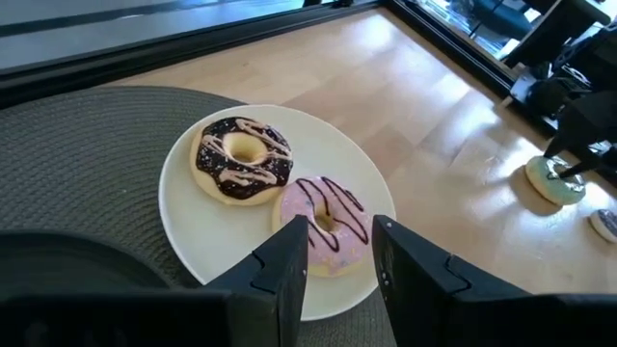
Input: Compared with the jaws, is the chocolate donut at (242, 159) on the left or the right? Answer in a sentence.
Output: Aligning the TCP with the chocolate donut at (242, 159) requires a shift to the left.
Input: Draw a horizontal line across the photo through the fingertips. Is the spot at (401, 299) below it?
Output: Yes.
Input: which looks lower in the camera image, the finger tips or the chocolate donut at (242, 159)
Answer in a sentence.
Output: In the camera image, the finger tips appear lower than the chocolate donut at (242, 159).
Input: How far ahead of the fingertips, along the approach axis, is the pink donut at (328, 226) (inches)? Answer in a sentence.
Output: Moving straight along its axis, the tool tip reaches the level of the pink donut at (328, 226) after 4.7 in.
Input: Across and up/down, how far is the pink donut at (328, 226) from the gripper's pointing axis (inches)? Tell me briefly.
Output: Shift 0.1 in right and 2.6 in down.
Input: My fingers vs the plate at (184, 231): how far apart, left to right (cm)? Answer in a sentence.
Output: The side-to-side move that centers the gripper on the plate at (184, 231) is 9.5 cm left.
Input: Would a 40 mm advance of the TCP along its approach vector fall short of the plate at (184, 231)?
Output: Yes
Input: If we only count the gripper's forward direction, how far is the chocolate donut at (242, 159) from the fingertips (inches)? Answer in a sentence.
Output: The approach-axis offset between the TCP and the chocolate donut at (242, 159) is 5.6 in.
